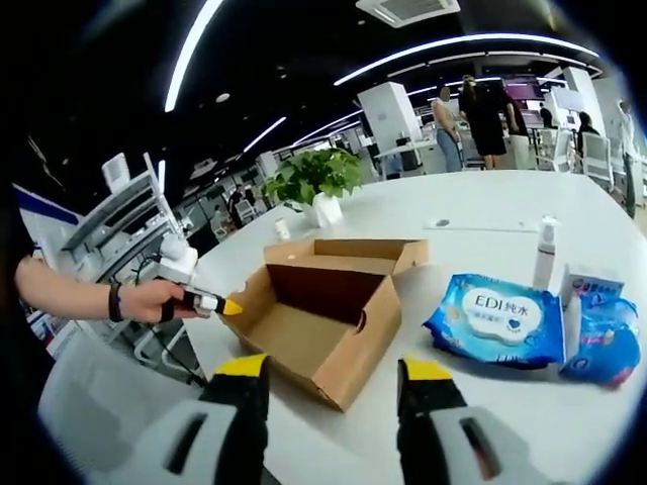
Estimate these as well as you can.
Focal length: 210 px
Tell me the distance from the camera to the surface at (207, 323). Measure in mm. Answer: approx. 500 mm
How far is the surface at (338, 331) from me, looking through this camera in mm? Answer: approx. 317 mm
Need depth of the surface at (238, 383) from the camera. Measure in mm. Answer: approx. 77 mm
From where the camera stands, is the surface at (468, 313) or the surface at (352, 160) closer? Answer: the surface at (468, 313)
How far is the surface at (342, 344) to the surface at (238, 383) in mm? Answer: approx. 124 mm
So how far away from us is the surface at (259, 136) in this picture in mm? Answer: approx. 4729 mm
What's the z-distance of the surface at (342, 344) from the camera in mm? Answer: approx. 188 mm
